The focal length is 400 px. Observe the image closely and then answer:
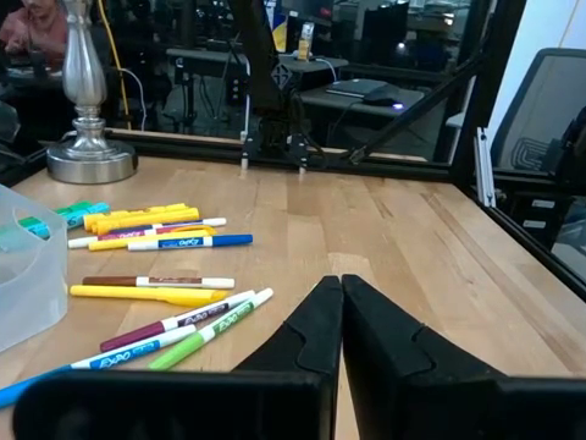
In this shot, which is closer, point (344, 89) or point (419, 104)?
point (419, 104)

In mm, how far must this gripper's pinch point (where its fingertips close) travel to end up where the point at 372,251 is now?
394

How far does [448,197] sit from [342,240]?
30.0 cm

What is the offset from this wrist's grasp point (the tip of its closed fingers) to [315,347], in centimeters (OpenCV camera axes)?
(-0.7, 0.1, -4.4)

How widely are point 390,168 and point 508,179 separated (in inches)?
9.40

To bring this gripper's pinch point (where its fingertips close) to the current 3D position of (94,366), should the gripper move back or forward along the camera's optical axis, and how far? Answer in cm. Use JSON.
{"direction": "forward", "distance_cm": 17.1}

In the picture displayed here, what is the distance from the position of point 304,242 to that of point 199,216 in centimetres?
14.5

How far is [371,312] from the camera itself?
0.080 m

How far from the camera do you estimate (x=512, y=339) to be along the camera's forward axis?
364mm

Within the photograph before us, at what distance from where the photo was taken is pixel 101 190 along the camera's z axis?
1.894 ft

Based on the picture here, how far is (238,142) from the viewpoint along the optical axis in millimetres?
820

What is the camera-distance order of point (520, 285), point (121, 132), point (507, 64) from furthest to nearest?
1. point (121, 132)
2. point (507, 64)
3. point (520, 285)

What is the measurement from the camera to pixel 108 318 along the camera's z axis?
335mm

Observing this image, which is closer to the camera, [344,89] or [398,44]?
[344,89]

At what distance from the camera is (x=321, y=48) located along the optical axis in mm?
2072

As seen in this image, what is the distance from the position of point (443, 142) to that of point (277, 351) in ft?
2.797

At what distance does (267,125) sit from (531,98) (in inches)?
35.70

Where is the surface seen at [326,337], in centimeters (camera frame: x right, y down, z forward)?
(0.6, 2.1, 6.9)

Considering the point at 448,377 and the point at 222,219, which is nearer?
the point at 448,377

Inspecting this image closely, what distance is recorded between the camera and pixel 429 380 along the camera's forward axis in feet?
0.179

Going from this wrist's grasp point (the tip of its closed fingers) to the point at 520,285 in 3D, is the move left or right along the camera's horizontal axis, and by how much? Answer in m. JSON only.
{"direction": "right", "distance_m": 0.255}

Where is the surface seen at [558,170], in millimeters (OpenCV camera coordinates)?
(555, -103, 816)

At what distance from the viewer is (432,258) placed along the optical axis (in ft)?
1.615

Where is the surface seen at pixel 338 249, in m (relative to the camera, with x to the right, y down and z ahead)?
(0.056, 0.037, 0.487)

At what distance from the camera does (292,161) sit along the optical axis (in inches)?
29.36

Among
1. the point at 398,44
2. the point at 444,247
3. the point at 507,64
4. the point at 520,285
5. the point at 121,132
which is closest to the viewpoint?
the point at 520,285

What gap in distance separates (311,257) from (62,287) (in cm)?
25.4
